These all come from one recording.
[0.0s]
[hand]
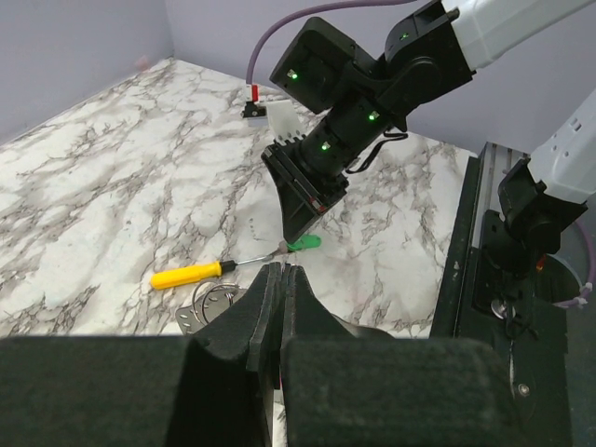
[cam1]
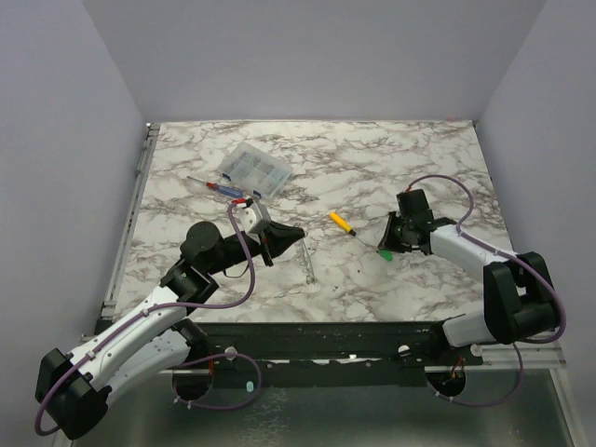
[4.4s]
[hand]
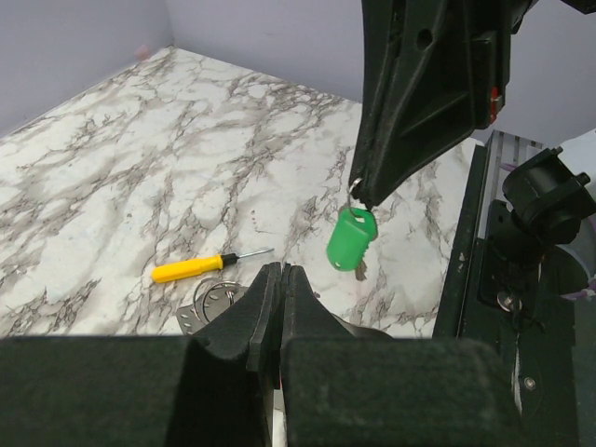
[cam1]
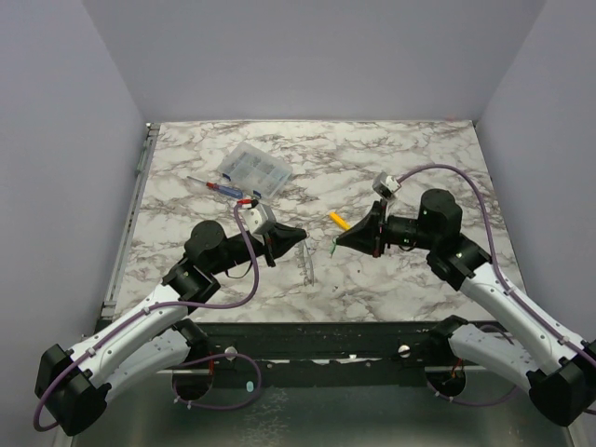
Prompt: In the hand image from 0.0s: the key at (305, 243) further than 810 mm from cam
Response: Nope

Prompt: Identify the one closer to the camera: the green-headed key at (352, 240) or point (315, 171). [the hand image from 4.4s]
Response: The green-headed key at (352, 240)

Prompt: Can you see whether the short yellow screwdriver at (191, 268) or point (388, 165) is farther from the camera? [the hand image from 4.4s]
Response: The short yellow screwdriver at (191, 268)

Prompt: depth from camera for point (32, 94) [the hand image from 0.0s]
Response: 611 mm

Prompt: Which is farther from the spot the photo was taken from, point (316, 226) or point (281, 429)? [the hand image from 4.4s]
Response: Point (316, 226)

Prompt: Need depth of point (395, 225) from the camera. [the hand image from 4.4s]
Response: 525 mm

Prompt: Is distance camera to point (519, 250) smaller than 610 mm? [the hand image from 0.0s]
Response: Yep

